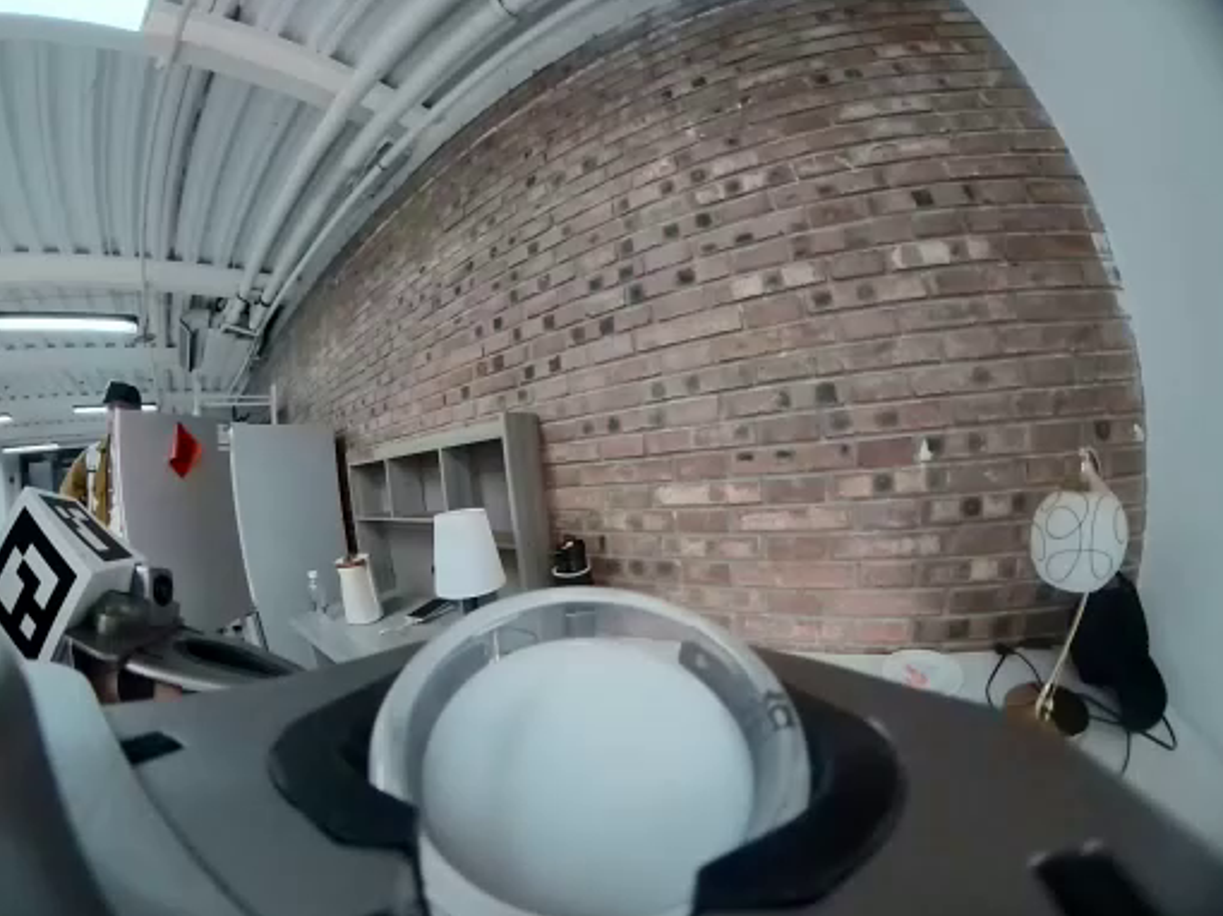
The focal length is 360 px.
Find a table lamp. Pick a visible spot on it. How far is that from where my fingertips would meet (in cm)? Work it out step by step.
Where the fingertips would meet: at (550, 638), depth ≈ 10.7 cm
Table lamp: at (466, 564), depth ≈ 72.5 cm
Ahead = object depth − fingertip depth = 72.5 − 10.7 = 61.8 cm
Right of the fingertips ≈ -21.5 cm
Down from the fingertips ≈ 14.8 cm
Total distance = √(ahead² + right² + down²) = √(61.8² + (-21.5)² + 14.8²) = 67.1 cm
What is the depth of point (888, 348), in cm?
51.9
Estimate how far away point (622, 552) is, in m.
0.864
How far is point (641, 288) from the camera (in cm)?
77.8
